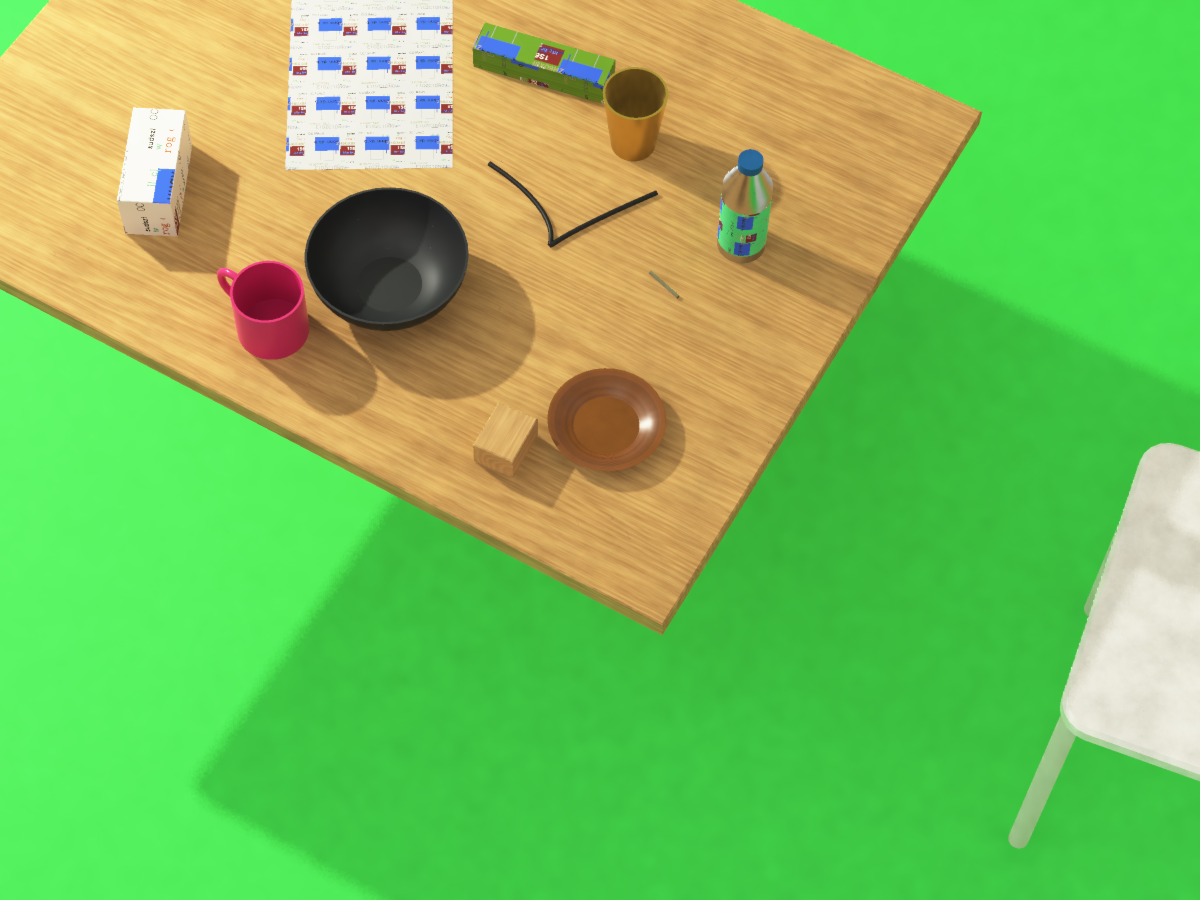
<question>I need to know: is the box near (155, 172) over 2 metres from the camera? (yes/no)</question>
<answer>yes</answer>
<question>How far from the box near (155, 172) is the cup near (634, 111)?</question>
<answer>roughly 0.60 metres</answer>
<question>For the log: distance between the spot at pixel (483, 864) and the bottle near (745, 209)?</question>
<answer>roughly 1.03 metres</answer>
<question>Tell me the distance between the camera and the spot at pixel (236, 441).</question>
<answer>roughly 3.89 metres</answer>
<question>How far does the spot at pixel (590, 371) sit from the spot at pixel (386, 313)?</question>
<answer>roughly 0.26 metres</answer>
<question>Does the bottle near (745, 209) lie beyond 1 metre of the camera? (yes/no)</question>
<answer>yes</answer>
